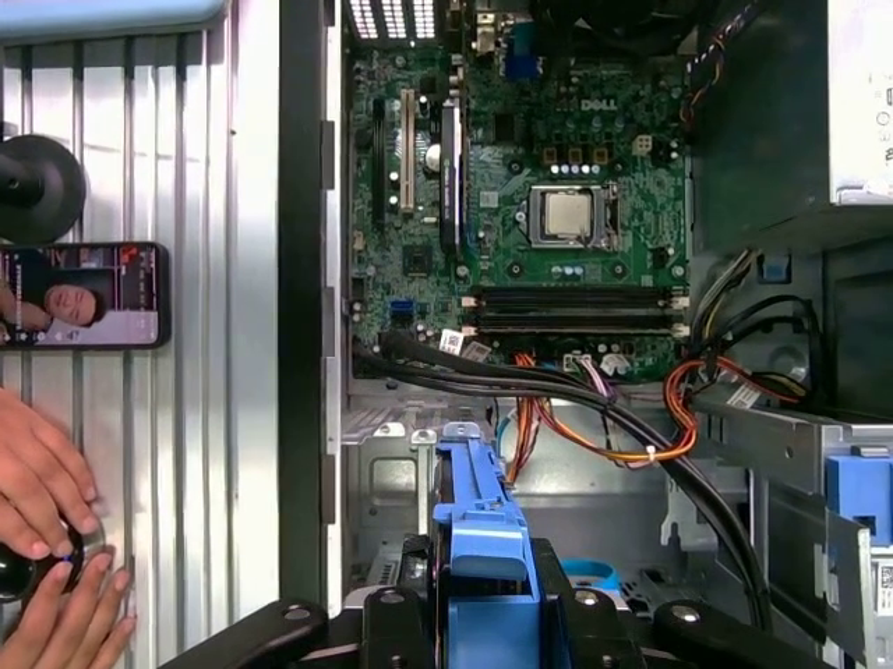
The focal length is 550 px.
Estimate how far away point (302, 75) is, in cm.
24.5
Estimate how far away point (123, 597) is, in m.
0.415
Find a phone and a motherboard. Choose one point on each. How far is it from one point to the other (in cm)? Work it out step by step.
Phone: at (70, 296), depth ≈ 40.4 cm
Motherboard: at (519, 188), depth ≈ 39.9 cm
Gap in the image plane ≈ 34.0 cm
Depth gap = 40.4 − 39.9 = 0.5 cm
Straight-line distance = √(gap in the image plane² + depth gap²) = √(34.0² + 0.5²) = 34.0 cm
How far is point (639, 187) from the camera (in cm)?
40.0
